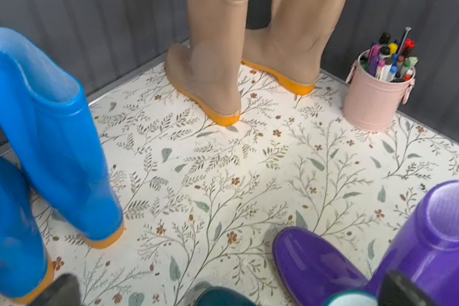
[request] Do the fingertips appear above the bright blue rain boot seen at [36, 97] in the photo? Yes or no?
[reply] no
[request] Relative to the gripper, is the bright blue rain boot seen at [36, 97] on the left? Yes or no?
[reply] yes
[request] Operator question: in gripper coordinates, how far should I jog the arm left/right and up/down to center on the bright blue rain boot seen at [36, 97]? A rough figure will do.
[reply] left: 16 cm, down: 3 cm
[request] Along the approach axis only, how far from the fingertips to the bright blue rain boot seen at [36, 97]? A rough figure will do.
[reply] around 18 cm
